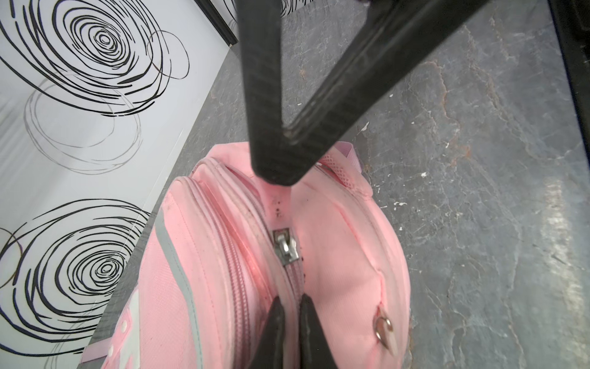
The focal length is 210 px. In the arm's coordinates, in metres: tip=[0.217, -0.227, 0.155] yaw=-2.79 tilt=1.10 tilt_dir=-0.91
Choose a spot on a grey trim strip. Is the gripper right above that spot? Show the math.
Grey trim strip: pixel (167, 249)
Spot straight below the gripper: (367, 314)
Gap right in the picture ≈ -0.096 m
Gap up in the picture ≈ 0.036 m
Picture right, in the arm's axes = (cos(yaw), sin(yaw)) = (cos(-2.79), sin(-2.79)) = (-0.939, -0.344)
Picture up, in the arm's axes = (-sin(yaw), cos(yaw)) = (0.344, -0.939)
Move = gap right × picture right + gap up × picture up = -0.096 × (-0.939, -0.344) + 0.036 × (0.344, -0.939) = (0.103, -0.001) m
New position = tip + move = (0.217, -0.227) + (0.103, -0.001) = (0.320, -0.228) m
Length of the move = √(0.103² + (-0.001)²) = 0.103 m
Lined up (within 0.02 m)? 0.103 ≥ 0.02, so no
